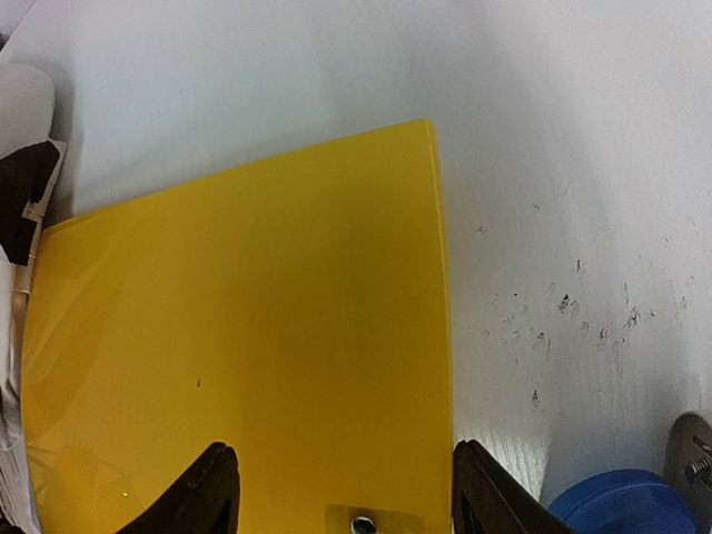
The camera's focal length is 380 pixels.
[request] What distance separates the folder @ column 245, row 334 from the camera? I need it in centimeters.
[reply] 12.7 cm
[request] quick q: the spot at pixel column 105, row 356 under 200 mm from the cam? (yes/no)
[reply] yes
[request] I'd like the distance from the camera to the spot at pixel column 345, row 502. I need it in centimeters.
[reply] 11.2 cm
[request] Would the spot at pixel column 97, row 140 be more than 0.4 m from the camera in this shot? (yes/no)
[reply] no
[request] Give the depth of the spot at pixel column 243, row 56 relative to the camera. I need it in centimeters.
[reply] 14.8 cm
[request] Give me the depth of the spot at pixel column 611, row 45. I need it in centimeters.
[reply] 9.8 cm
